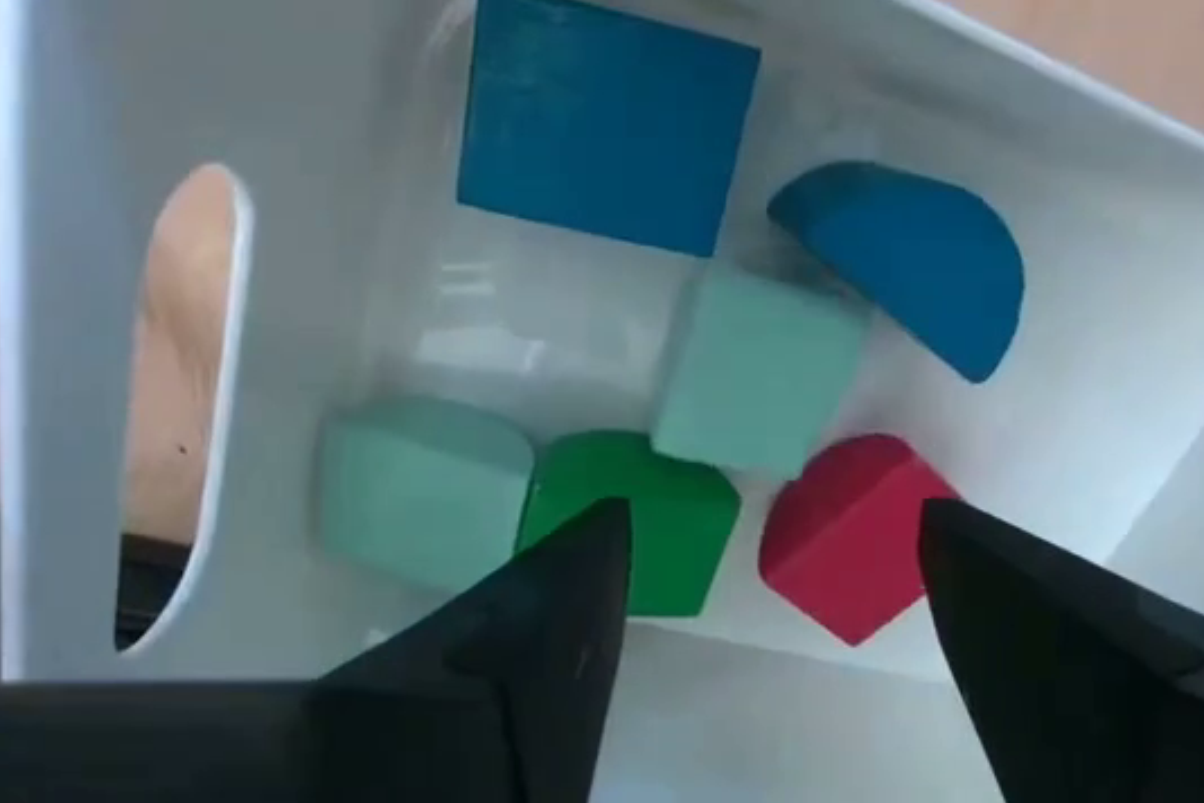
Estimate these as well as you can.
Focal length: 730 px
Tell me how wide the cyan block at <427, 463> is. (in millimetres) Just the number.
37

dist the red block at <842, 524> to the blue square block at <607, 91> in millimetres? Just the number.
86

